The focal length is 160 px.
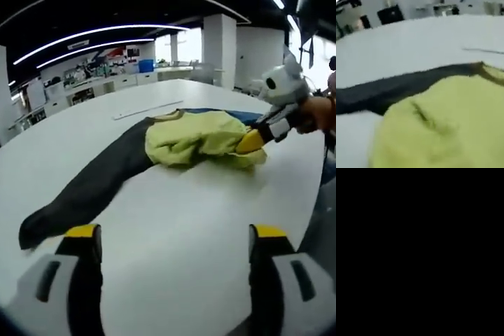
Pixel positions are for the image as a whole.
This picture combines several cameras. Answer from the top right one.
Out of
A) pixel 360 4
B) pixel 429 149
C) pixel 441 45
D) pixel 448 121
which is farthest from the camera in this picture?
pixel 360 4

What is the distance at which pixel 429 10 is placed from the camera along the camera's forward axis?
2.600m

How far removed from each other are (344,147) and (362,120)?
0.060 meters

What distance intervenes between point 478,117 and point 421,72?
185mm

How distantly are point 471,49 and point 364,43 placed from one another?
2.181 ft

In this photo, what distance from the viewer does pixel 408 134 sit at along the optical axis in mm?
196

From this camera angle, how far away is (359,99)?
30.9cm

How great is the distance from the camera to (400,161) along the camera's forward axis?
160mm

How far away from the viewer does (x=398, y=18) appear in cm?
256.3

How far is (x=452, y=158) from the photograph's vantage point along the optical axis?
0.512 ft

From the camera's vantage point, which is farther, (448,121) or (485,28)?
(485,28)

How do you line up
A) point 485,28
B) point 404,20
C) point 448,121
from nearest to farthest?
point 448,121 < point 485,28 < point 404,20

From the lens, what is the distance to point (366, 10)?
295.1cm

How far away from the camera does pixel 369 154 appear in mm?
189

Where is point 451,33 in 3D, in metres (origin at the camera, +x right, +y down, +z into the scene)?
(0.131, -0.203, 0.609)

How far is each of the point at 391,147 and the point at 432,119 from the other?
6.5 centimetres

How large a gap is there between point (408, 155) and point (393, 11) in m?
2.676

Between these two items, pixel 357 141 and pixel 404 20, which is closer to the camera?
pixel 357 141

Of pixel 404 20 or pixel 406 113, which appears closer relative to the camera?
pixel 406 113

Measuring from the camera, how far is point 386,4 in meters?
2.584

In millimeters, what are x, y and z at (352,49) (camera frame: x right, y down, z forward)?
(-373, -211, 839)

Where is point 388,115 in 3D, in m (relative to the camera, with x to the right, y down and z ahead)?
(-0.046, 0.046, 0.223)

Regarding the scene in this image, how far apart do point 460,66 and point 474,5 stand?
2.100m
